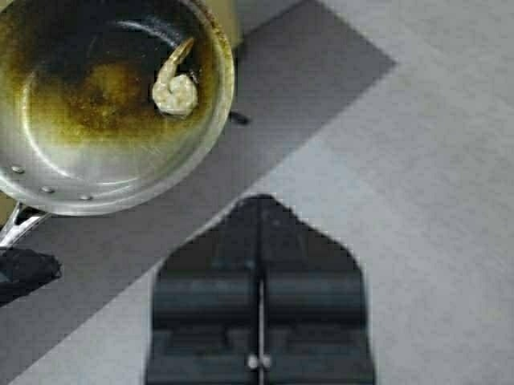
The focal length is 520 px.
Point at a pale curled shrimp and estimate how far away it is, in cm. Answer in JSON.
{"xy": [173, 92], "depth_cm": 38.4}
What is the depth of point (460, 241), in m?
1.108
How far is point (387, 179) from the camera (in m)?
1.201
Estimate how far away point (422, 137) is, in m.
1.236
